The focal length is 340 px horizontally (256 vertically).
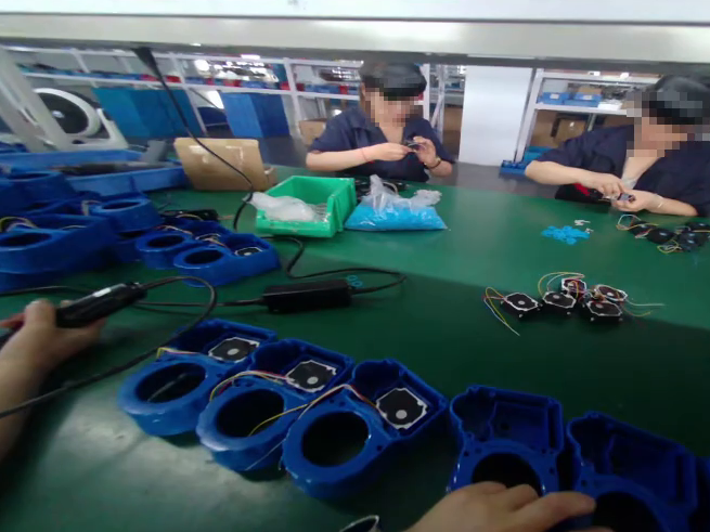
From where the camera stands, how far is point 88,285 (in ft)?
2.36

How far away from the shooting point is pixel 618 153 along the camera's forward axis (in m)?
0.81

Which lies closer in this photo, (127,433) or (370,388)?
(370,388)

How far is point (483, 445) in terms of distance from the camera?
0.28 metres

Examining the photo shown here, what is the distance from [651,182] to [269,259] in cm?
103.7

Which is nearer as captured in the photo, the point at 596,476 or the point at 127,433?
the point at 596,476

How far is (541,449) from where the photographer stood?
10.42 inches

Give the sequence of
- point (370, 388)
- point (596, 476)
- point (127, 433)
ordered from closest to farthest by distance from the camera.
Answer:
point (596, 476) → point (370, 388) → point (127, 433)

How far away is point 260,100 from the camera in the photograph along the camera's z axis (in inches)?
225.74

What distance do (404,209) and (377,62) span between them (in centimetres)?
58.0

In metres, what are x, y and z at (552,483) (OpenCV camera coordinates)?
(0.156, 0.234, 0.242)

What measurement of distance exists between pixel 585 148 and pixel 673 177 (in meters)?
0.27

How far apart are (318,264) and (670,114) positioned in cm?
91.0

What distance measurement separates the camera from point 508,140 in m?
3.46

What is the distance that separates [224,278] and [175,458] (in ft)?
1.10

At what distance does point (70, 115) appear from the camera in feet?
5.08

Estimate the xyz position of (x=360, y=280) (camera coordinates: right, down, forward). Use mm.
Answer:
(16, 33, 622)

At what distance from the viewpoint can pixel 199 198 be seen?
3.476 feet

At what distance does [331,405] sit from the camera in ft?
1.13

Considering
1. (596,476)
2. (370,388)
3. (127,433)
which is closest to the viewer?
(596,476)

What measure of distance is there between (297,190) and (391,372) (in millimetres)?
733

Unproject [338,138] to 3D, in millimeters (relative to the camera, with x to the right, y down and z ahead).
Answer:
(-43, -572, 1190)
